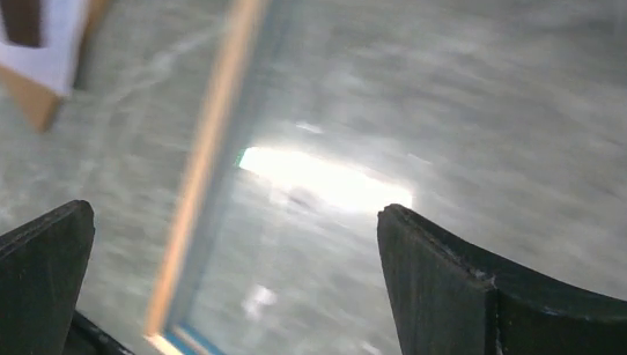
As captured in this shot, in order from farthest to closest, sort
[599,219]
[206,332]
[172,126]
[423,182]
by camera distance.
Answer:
[206,332] → [172,126] → [423,182] → [599,219]

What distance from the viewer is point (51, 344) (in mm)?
115

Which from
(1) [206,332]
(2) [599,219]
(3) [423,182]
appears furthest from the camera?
(1) [206,332]

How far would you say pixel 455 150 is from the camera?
0.27 meters

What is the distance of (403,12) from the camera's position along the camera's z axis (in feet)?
0.86

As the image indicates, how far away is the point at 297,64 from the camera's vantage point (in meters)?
0.30

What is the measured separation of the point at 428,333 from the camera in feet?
0.36

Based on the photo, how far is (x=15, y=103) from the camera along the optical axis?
43.3 cm

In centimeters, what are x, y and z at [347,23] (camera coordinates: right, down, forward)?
(1.8, -8.5, 27.7)

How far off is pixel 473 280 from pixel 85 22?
365mm

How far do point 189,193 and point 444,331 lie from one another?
0.912ft

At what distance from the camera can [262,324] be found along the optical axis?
14.12 inches

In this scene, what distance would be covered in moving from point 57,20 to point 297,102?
0.728 ft

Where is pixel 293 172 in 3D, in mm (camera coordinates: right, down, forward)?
(-14, -3, 316)

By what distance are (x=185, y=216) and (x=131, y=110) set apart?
3.64 inches

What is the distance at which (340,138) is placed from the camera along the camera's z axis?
0.30 meters

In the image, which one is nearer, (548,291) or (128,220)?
(548,291)

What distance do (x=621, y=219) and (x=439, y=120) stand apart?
9.1 cm

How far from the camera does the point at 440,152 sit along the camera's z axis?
0.27m

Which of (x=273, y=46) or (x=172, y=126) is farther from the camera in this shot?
(x=172, y=126)

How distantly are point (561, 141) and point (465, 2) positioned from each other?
0.261ft

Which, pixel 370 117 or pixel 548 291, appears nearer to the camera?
pixel 548 291

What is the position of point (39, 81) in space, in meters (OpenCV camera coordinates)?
(-0.234, -0.082, 0.400)
